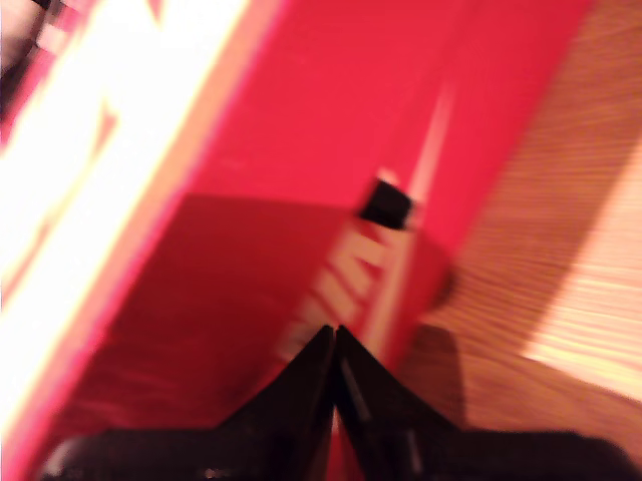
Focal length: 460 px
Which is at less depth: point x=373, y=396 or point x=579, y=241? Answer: Weighing point x=373, y=396 against point x=579, y=241 for camera distance, the nearer is point x=373, y=396.
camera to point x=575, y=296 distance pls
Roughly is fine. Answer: Point x=575, y=296 sits 14 cm from the camera.
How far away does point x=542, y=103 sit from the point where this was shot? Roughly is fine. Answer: In camera coordinates, point x=542, y=103 has a depth of 17 cm.
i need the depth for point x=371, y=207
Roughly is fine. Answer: In camera coordinates, point x=371, y=207 has a depth of 13 cm.
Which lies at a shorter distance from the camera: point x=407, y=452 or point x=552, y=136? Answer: Point x=407, y=452 and point x=552, y=136 differ in depth, and the closer of them is point x=407, y=452.
